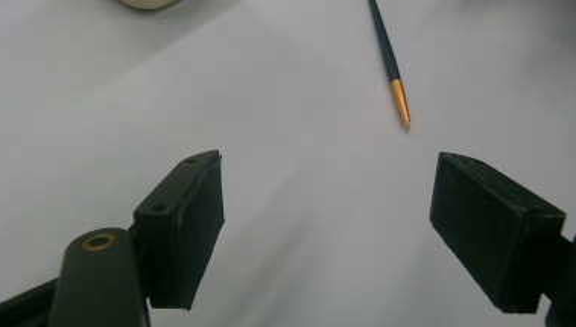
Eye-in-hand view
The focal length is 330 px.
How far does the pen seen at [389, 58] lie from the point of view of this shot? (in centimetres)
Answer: 24
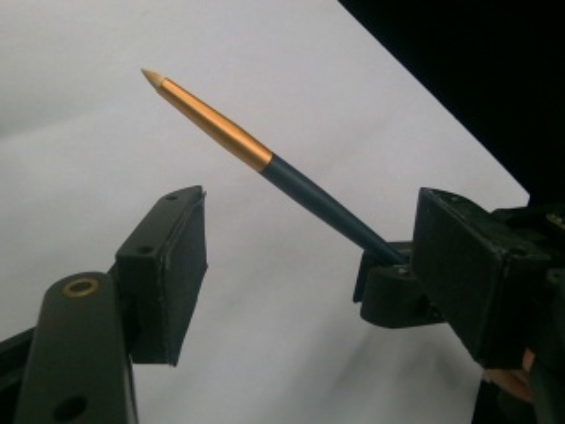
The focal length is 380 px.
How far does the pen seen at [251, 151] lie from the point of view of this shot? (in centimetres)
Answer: 11
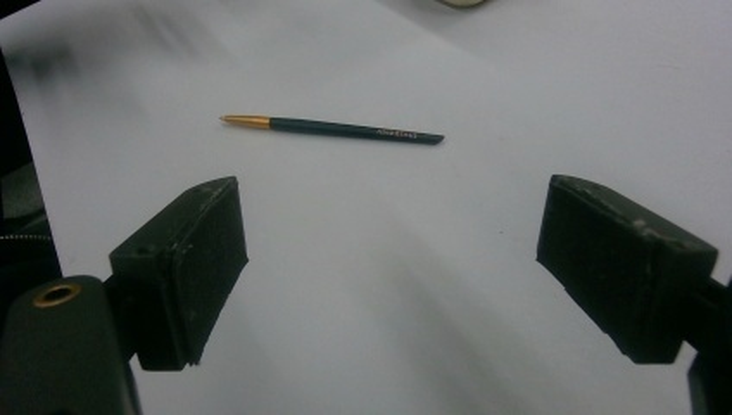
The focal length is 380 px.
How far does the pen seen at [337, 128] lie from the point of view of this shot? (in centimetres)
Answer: 23
